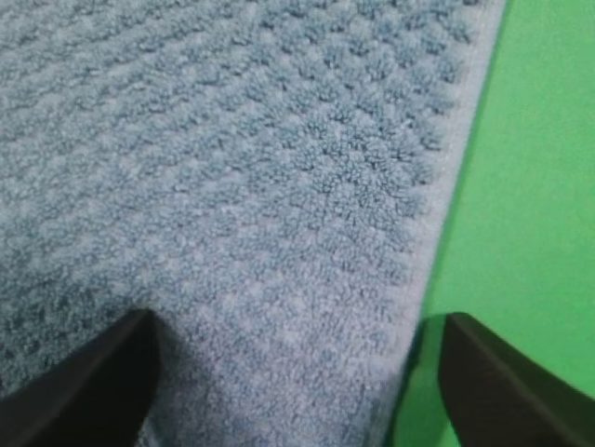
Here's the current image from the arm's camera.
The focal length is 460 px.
Input: Quick one: depth of the spot at <393, 337>?
(1) 6.4 centimeters (2) 12.7 centimeters
Output: 2
Input: Quick one: depth of the spot at <266, 233>?
(1) 12.5 centimeters (2) 25.8 centimeters
Output: 1
Input: Quick one: depth of the spot at <504, 416>?
(1) 8.7 centimeters (2) 5.2 centimeters
Output: 1
Input: Quick one: depth of the spot at <87, 106>?
(1) 26.3 centimeters (2) 12.3 centimeters
Output: 2
Input: Quick one: depth of the spot at <56, 308>?
(1) 19.5 centimeters (2) 12.7 centimeters
Output: 2
Input: Quick one: depth of the spot at <504, 390>?
(1) 8.7 centimeters (2) 14.4 centimeters
Output: 1
